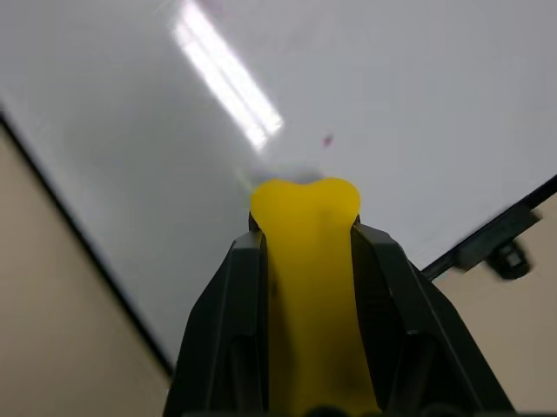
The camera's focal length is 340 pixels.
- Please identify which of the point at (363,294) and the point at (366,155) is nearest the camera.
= point at (363,294)
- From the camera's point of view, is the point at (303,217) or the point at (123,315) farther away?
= point at (123,315)
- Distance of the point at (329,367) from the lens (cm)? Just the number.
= 8.5
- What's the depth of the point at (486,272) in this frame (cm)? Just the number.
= 12.7
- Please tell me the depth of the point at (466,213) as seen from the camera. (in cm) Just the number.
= 12.1
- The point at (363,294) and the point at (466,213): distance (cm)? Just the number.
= 6.3
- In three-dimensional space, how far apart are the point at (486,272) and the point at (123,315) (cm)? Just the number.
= 13.3
